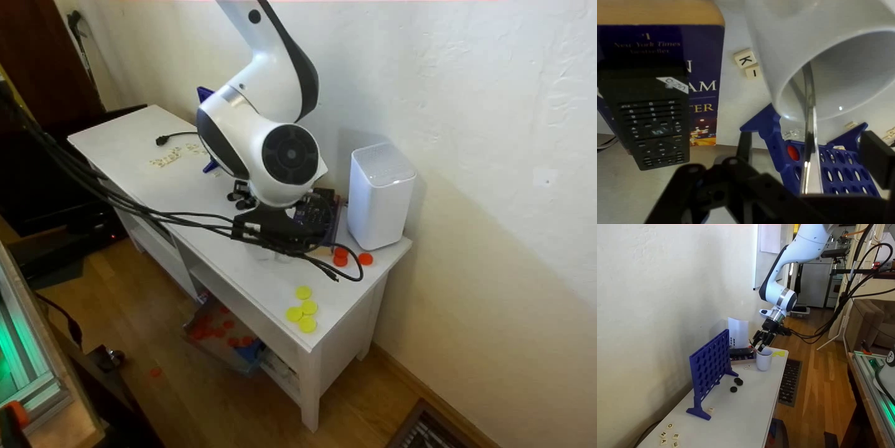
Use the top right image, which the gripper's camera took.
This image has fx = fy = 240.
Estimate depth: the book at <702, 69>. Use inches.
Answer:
7.8
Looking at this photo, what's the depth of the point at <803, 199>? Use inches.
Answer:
3.5
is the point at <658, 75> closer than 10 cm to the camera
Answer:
No
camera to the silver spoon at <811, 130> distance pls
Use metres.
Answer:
0.161
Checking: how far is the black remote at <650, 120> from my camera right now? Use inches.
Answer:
7.7
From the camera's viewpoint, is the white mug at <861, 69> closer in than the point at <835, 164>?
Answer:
Yes
